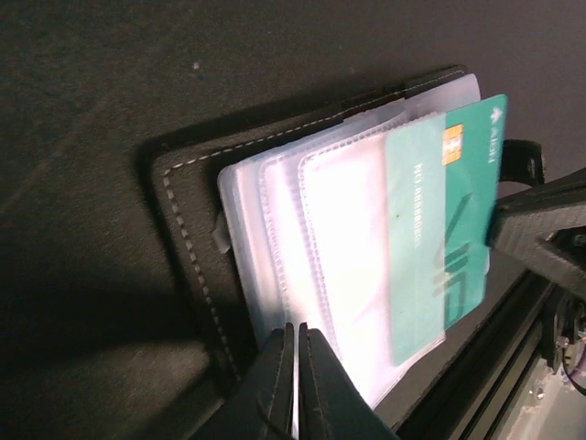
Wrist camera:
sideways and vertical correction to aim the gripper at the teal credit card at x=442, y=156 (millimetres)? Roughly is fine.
43 right, 43 up
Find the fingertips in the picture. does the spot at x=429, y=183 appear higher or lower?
higher
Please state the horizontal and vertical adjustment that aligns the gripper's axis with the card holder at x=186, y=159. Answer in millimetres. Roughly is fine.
25 left, 49 up
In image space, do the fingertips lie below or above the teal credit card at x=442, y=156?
below
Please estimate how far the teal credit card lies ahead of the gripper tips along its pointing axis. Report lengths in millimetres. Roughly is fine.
34
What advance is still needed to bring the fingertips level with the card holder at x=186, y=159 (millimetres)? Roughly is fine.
7
